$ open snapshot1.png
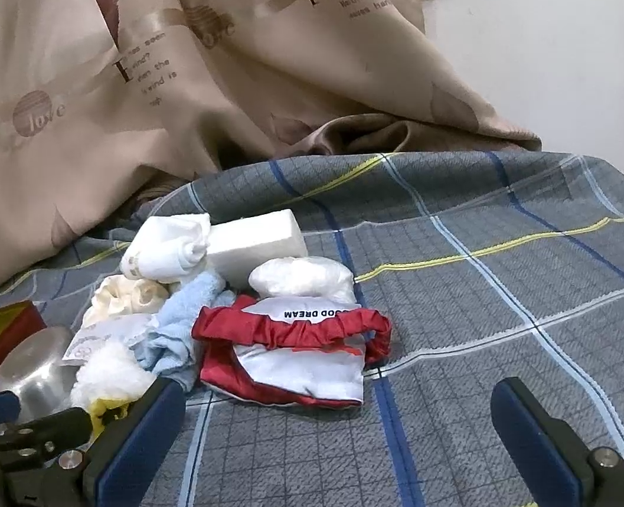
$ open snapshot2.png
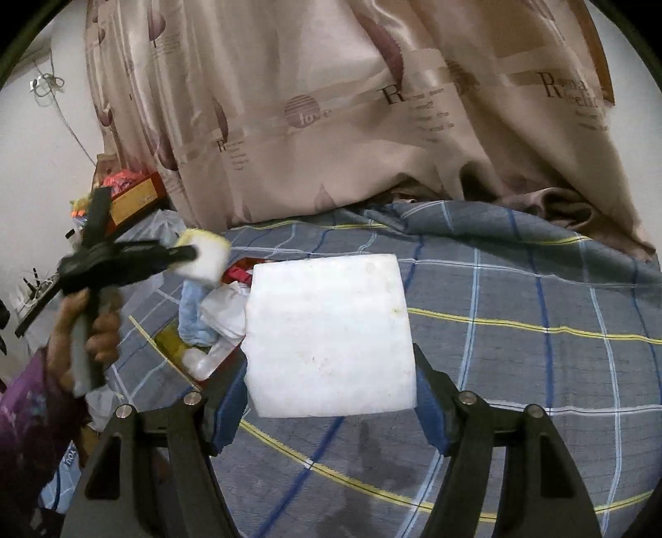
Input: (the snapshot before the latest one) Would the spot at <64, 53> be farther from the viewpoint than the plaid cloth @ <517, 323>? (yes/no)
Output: yes
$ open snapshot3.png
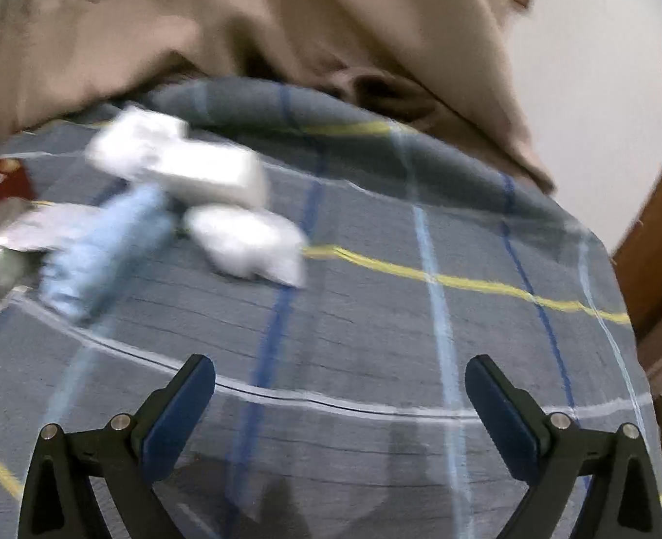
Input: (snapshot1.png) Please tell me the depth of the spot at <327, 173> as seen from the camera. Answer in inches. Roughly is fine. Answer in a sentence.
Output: The camera sees the spot at <327, 173> at a depth of 15 inches.
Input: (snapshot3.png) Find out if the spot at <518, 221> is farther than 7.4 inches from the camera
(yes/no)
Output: yes
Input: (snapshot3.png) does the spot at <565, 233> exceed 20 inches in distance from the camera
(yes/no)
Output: no
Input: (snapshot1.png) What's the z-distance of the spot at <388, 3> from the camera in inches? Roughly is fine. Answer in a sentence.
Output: By my estimate, the spot at <388, 3> is 12 inches from the camera.
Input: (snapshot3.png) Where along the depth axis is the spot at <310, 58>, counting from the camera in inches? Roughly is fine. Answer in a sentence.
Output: By my estimate, the spot at <310, 58> is 13 inches from the camera.
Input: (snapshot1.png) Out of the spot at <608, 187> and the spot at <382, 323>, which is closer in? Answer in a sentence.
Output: In the comparison between the spot at <608, 187> and the spot at <382, 323>, the closer to the camera is the spot at <382, 323>.
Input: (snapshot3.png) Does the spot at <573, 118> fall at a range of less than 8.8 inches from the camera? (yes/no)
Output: no
